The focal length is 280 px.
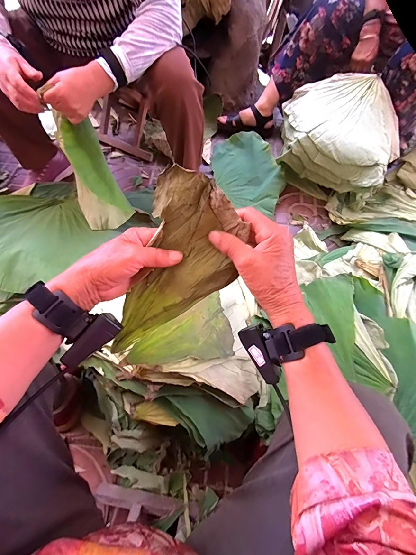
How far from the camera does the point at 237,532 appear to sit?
32.3cm

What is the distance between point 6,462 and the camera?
0.296 m

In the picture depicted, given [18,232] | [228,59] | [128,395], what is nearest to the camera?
[128,395]

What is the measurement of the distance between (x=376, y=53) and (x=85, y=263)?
1183 millimetres

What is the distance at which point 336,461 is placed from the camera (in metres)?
0.238

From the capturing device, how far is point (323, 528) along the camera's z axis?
8.65 inches

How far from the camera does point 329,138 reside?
847 mm

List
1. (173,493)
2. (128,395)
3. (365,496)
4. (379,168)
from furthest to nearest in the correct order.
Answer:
(379,168) → (173,493) → (128,395) → (365,496)

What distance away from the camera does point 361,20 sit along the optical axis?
0.895 meters

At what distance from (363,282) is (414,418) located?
0.318 metres

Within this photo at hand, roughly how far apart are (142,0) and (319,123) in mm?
572

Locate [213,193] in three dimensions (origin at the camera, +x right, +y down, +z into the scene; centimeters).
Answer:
(0.6, -9.0, 29.4)

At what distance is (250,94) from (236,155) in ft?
1.181

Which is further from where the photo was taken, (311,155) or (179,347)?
(311,155)

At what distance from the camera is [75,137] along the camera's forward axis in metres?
0.640

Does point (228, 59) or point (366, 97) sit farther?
point (228, 59)

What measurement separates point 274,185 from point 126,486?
37.32 inches

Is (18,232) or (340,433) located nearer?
(340,433)

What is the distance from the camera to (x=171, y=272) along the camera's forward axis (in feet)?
1.113

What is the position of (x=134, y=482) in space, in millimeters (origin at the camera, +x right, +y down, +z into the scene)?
(-167, 464, 626)

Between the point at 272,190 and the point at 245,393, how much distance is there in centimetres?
68.0

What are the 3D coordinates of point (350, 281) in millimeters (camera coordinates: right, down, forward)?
(383, 10, 742)

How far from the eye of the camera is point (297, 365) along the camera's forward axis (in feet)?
0.907
